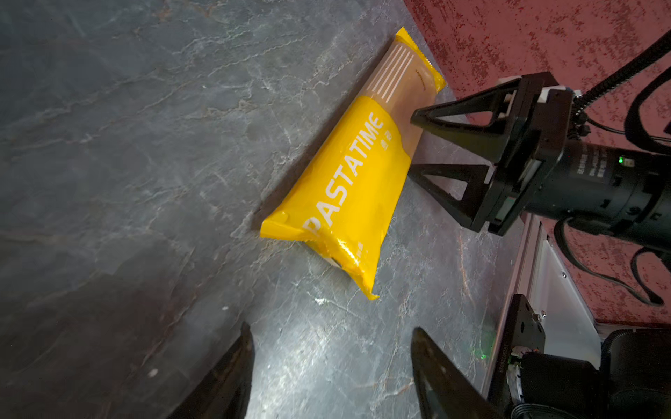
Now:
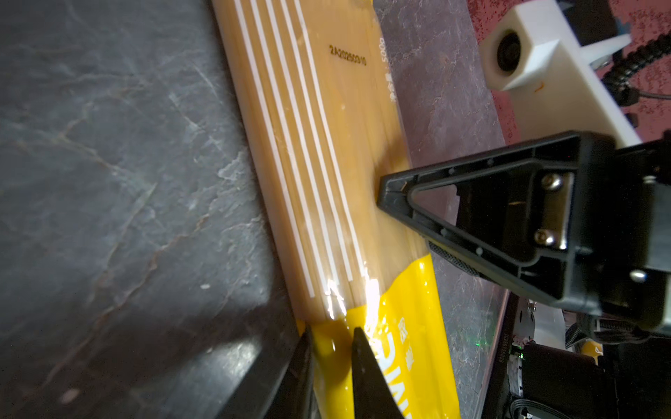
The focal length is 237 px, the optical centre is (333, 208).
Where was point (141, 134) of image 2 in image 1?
[185, 219]
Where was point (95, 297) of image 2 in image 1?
[164, 316]
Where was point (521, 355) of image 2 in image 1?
[519, 364]
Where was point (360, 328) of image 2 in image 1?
moved
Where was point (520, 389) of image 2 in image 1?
[520, 397]
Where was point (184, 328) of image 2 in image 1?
[213, 335]
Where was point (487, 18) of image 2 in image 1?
[457, 61]
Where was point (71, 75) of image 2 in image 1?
[151, 194]
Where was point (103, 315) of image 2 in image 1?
[169, 326]
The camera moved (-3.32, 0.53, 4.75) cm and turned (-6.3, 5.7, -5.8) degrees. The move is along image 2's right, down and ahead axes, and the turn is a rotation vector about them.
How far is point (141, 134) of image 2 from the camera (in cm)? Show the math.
Same point in image 1: (185, 219)
Lens distortion: small
Corrected for the turn = (185, 219) rotated by (6.3, -5.7, 5.8) degrees = (150, 175)
Disparity in y = 175 - 134 = 41 px
Pixels from centre = 175 - 208 = -33 px
Depth = (focal length * move down - pixels from centre * move ahead) / disparity = (237 * 0.53 - (-33) * 4.75) / 41 = (125.61 - (-156.75)) / 41 = 282.36 / 41 = 6.9 cm
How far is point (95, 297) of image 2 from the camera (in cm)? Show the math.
Same point in image 1: (164, 316)
Lens distortion: small
Corrected for the turn = (164, 316) rotated by (6.3, -5.7, 5.8) degrees = (124, 274)
Disparity in x = 124 - 95 = 29 px
Pixels from centre = 124 - 333 = -209 px
Depth = (focal length * move right - pixels from centre * move ahead) / disparity = (237 * (-3.32) - (-209) * 4.75) / 29 = (-786.84 - (-992.75)) / 29 = 205.91 / 29 = 7.1 cm
